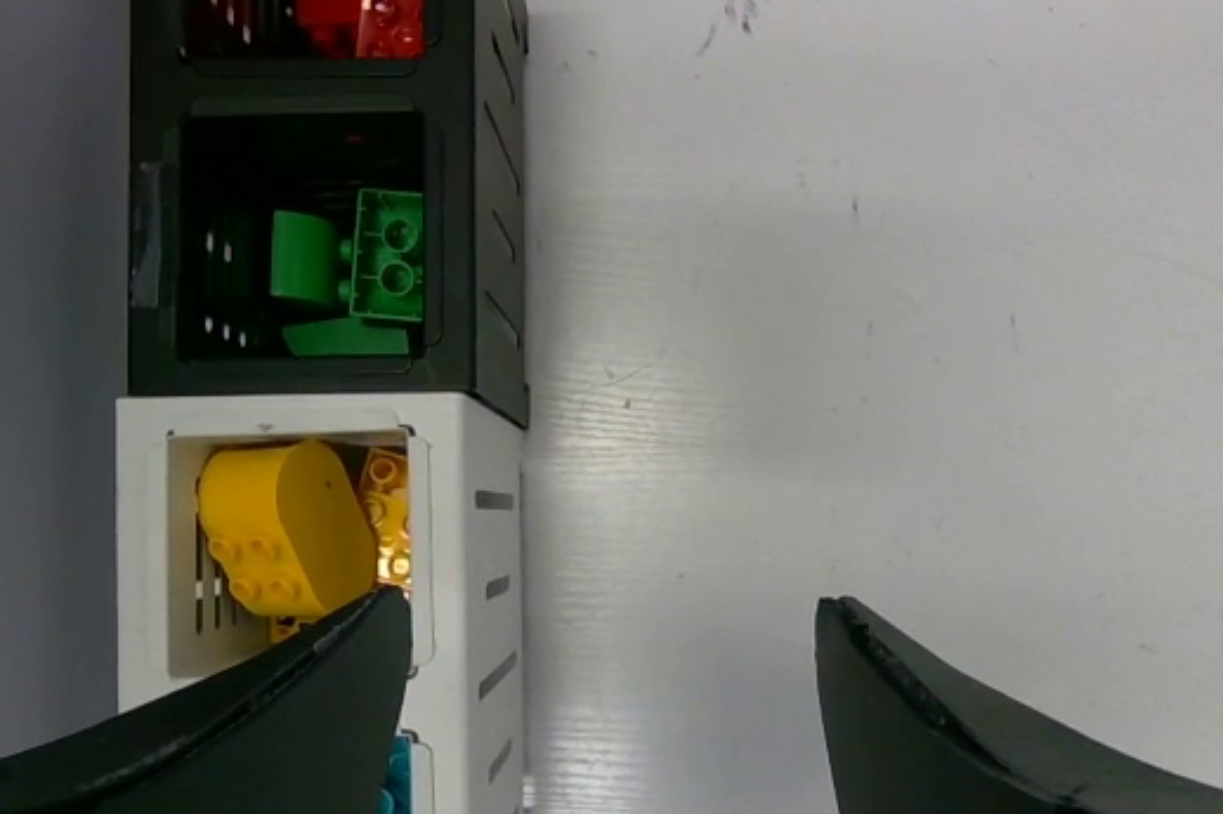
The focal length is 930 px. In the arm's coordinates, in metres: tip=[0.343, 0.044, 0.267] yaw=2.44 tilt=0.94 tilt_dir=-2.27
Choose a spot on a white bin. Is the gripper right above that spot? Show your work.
White bin: at (473, 706)
Where the gripper would land: (638, 571)
Gap right in the picture ≈ -0.049 m
Gap up in the picture ≈ -0.040 m
Picture right, in the arm's axes = (cos(yaw), sin(yaw)) = (cos(2.44), sin(2.44)) = (-0.764, 0.645)
Picture up, in the arm's axes = (-sin(yaw), cos(yaw)) = (-0.645, -0.764)
Move = gap right × picture right + gap up × picture up = -0.049 × (-0.764, 0.645) + (-0.040) × (-0.645, -0.764) = (0.063, -0.001) m
Target = tip + move = (0.343, 0.044) + (0.063, -0.001) = (0.406, 0.043) m
Length of the move = √(0.063² + (-0.001)²) = 0.063 m
Lined up (within 0.02 m)? 0.063 ≥ 0.02, so no
